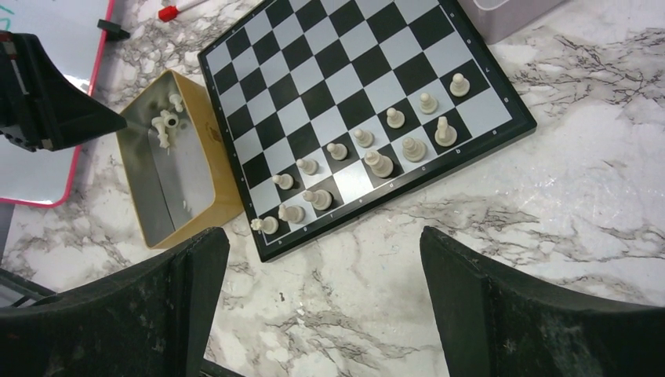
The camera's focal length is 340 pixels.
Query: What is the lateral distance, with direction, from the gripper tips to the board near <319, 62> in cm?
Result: Left: 1 cm.
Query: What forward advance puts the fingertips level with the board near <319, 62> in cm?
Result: Approximately 25 cm.
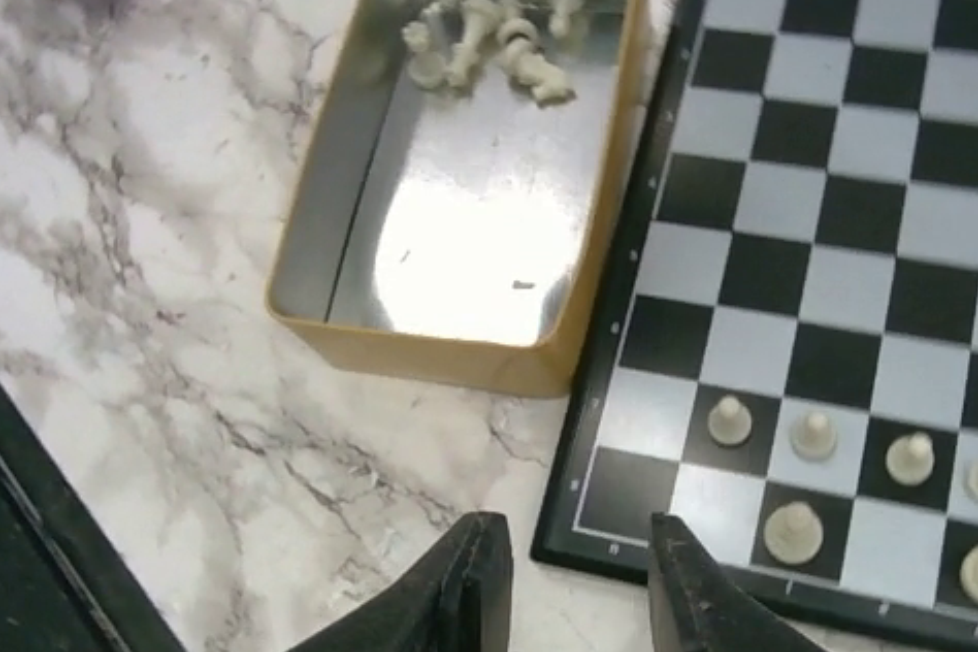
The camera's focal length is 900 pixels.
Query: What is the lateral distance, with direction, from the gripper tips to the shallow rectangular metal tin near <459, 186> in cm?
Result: Left: 6 cm.
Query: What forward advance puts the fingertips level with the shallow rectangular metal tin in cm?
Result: Approximately 25 cm.
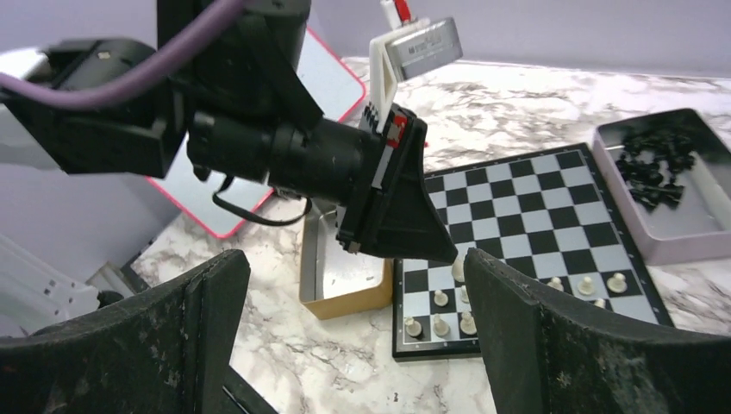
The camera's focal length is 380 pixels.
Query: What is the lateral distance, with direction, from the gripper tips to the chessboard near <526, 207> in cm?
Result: Right: 21 cm.
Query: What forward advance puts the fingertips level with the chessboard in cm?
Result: Approximately 23 cm.
